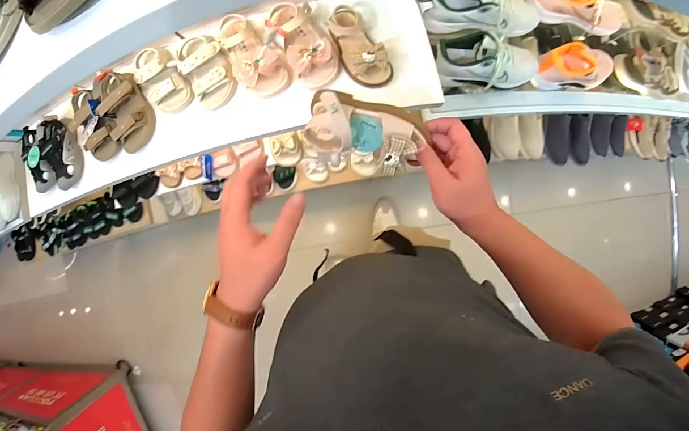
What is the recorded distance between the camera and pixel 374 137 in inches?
16.53

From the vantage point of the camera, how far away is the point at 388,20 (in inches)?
21.70

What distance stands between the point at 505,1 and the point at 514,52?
13.0cm

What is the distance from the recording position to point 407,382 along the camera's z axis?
8.30 inches

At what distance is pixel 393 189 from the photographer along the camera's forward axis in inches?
59.92

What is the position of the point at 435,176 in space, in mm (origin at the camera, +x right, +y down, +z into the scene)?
(104, -46, 389)

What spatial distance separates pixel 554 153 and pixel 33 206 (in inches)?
63.02

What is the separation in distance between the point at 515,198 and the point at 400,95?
3.270 feet

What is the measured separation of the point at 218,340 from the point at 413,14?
59.6 cm

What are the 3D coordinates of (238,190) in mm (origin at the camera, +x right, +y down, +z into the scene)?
(-110, -28, 352)

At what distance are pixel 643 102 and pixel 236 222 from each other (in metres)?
1.087

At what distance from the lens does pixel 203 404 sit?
0.316 m

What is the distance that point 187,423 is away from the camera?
31.4 centimetres

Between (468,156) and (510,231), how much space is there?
10.0cm

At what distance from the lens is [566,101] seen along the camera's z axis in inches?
28.40

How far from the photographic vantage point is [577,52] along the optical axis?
612 mm

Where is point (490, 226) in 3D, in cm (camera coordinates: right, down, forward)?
(16.9, 1.0, 38.1)

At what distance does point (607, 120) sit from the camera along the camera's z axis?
102.6 centimetres
